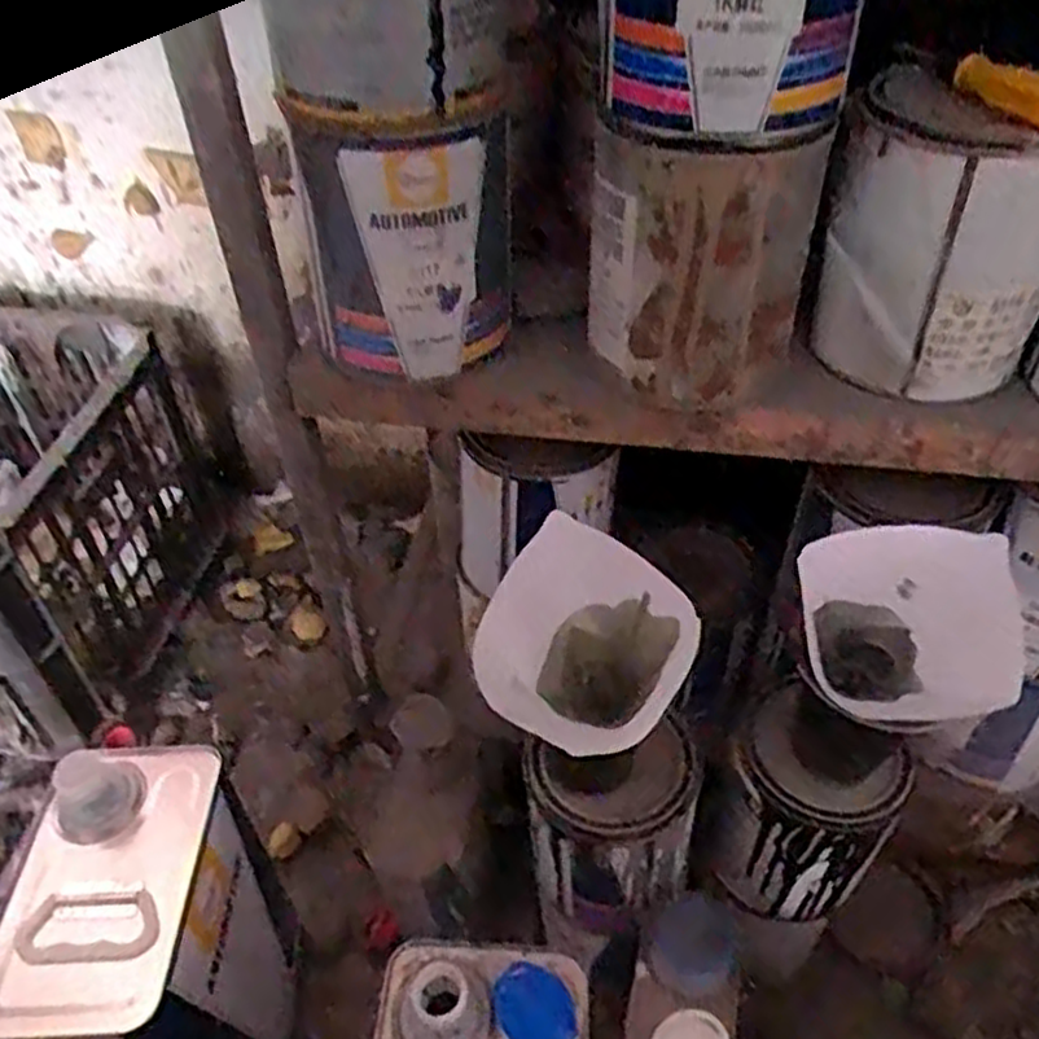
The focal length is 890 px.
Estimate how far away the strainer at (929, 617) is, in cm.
48.7
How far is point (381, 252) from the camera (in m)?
0.417
